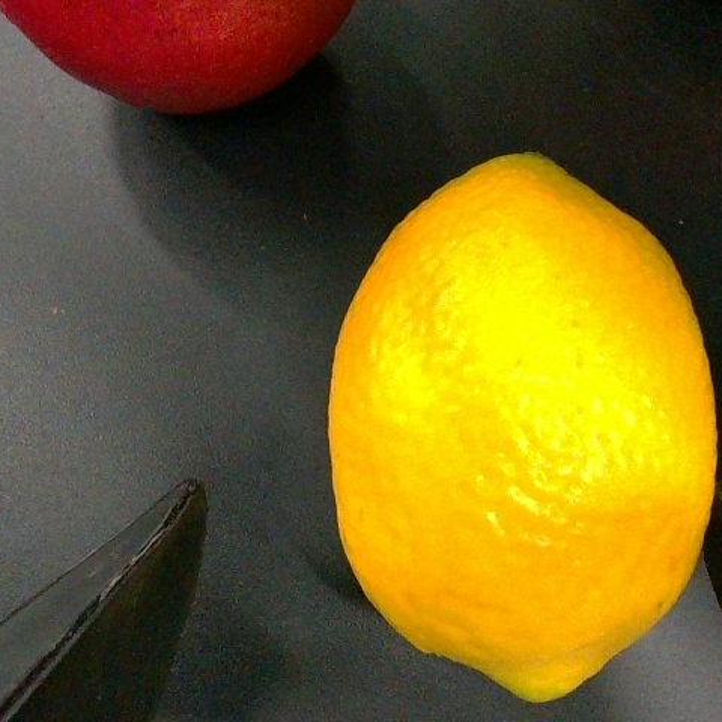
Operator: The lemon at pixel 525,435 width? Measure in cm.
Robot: About 6.5 centimetres.
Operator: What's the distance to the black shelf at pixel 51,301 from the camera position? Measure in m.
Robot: About 0.149 metres.
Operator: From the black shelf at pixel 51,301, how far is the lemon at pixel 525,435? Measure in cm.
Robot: About 12.8 centimetres.
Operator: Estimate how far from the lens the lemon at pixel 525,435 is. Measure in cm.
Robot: About 7.8 centimetres.
